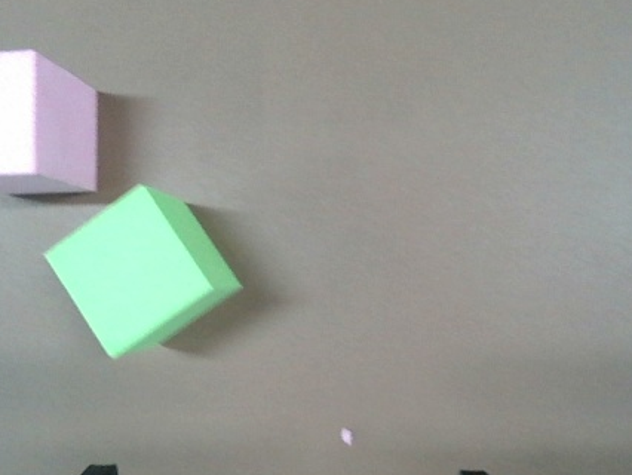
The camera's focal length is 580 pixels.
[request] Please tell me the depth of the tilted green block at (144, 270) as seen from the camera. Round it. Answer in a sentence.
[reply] The distance between the lens and the tilted green block at (144, 270) is 27 centimetres.
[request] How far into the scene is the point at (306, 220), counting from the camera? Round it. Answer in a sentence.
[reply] In this image, the depth of the point at (306, 220) is roughly 33 centimetres.
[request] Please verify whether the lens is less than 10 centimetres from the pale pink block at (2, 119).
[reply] No
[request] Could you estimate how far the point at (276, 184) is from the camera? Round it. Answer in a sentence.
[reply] In this image, the depth of the point at (276, 184) is roughly 33 centimetres.
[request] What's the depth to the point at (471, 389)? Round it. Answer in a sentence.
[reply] Relative to the camera, the point at (471, 389) sits at a depth of 31 centimetres.
